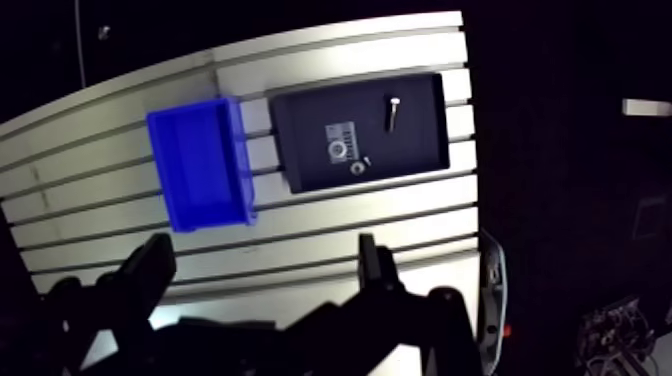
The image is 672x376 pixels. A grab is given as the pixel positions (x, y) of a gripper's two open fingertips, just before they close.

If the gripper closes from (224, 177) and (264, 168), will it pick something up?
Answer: Yes

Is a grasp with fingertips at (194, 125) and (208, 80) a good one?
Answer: Yes

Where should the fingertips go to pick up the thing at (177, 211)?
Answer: [[222, 160], [259, 151]]

